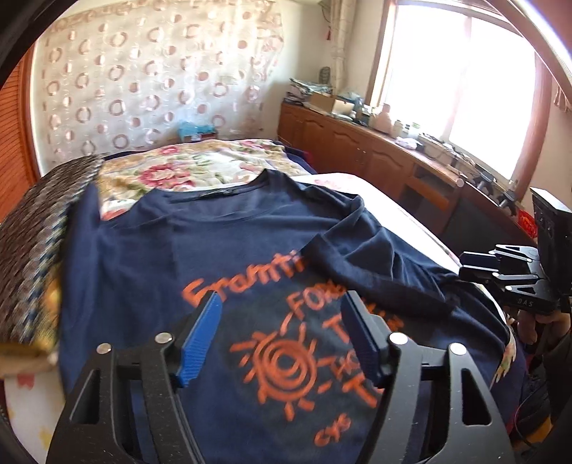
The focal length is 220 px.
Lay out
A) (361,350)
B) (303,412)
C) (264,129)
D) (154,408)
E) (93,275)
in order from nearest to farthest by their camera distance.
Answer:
(154,408)
(361,350)
(303,412)
(93,275)
(264,129)

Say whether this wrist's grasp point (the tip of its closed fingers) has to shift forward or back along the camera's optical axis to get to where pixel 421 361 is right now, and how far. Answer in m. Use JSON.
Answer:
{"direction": "back", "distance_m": 0.075}

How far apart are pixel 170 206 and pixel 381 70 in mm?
2030

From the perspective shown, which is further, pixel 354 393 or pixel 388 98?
pixel 388 98

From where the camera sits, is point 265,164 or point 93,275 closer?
point 93,275

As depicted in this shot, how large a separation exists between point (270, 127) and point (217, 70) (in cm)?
81.8

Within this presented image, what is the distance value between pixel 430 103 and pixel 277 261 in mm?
1819

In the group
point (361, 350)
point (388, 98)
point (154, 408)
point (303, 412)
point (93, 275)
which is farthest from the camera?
point (388, 98)

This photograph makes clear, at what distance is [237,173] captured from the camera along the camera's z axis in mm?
977

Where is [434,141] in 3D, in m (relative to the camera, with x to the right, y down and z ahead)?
(1.088, -0.703, 1.180)

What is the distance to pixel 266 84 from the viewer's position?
5.565ft

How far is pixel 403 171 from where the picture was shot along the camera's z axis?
1138 mm

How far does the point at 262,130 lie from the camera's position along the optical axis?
6.609 ft

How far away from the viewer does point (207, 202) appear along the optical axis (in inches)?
12.10

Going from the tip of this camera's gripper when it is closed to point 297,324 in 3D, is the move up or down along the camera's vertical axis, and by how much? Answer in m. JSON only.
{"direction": "down", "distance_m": 0.040}

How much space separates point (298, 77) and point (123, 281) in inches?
93.02

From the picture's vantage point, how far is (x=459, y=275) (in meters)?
0.20

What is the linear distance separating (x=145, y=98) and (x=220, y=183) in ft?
4.27

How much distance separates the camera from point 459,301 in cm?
22.8

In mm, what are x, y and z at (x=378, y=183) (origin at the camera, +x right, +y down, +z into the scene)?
(630, -369, 1313)

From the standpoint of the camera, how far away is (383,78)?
138.4cm

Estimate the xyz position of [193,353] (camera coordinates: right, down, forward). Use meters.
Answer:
(-0.034, 0.043, 0.072)

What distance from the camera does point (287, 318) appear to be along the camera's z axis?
0.625ft

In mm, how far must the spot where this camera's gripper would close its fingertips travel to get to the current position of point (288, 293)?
83

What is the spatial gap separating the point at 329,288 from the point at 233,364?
0.12 metres

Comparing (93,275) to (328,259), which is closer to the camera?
(93,275)

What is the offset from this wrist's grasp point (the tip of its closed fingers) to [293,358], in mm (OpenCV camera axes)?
(10, 62, 33)
